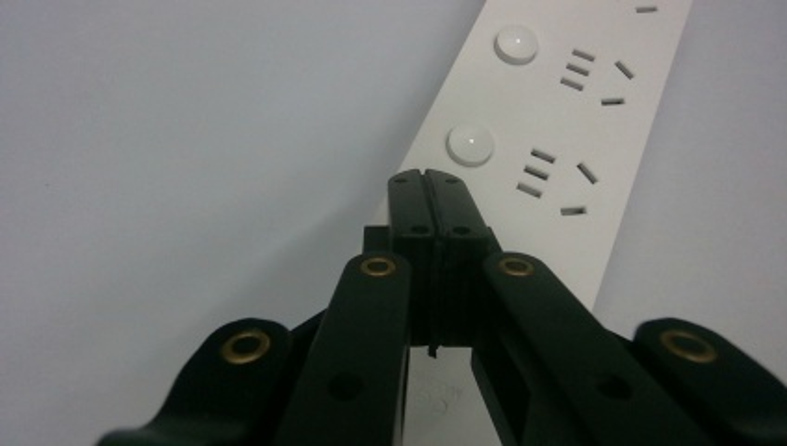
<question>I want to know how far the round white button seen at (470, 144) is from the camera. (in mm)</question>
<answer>The round white button seen at (470, 144) sits about 127 mm away.</answer>
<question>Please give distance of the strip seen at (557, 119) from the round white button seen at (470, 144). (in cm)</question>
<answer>Roughly 3.1 cm in a straight line.</answer>
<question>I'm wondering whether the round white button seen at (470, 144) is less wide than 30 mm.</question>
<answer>Yes.</answer>
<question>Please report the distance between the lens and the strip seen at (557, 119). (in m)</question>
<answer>Close to 0.131 m.</answer>
